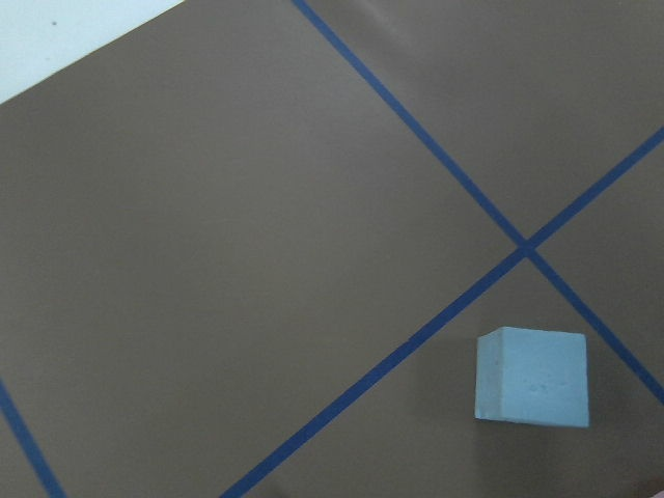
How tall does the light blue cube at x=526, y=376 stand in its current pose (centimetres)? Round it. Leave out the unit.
6
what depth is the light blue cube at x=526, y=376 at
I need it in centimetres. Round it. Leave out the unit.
32
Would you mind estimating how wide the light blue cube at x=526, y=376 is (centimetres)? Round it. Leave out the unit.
8
